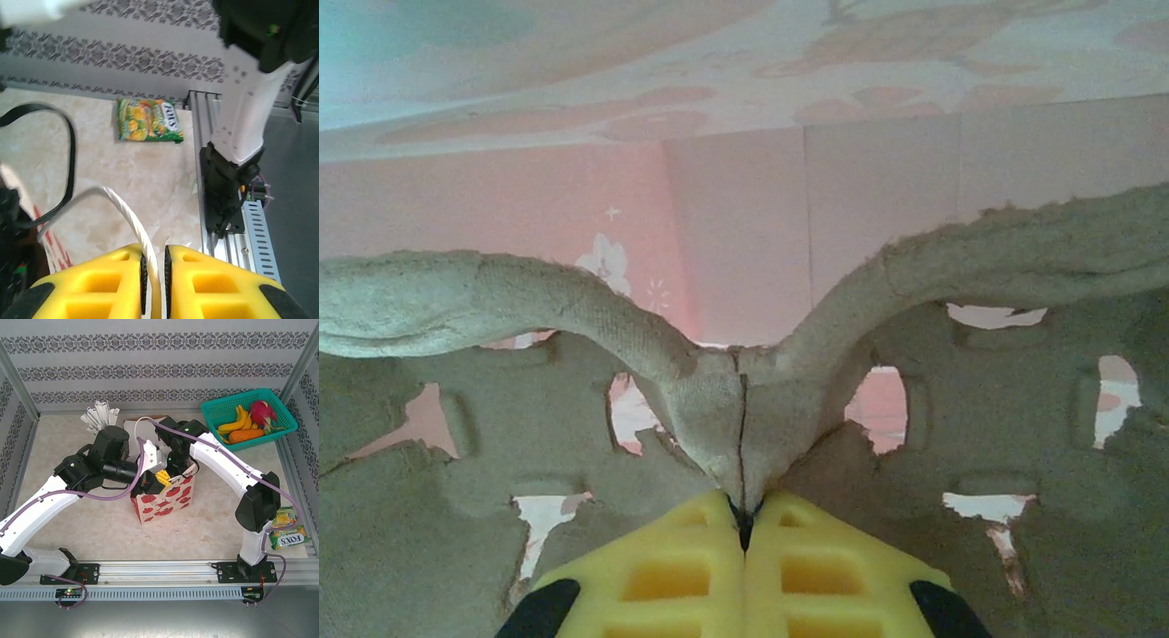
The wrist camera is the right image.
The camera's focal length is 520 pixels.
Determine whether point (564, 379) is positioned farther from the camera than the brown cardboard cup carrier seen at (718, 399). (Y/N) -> Y
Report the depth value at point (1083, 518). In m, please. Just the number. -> 0.107
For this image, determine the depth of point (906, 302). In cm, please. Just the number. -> 7.6
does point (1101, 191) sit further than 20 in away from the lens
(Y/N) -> N
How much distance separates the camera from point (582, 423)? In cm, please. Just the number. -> 11.3
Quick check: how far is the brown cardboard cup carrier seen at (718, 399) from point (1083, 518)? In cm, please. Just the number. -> 8.2
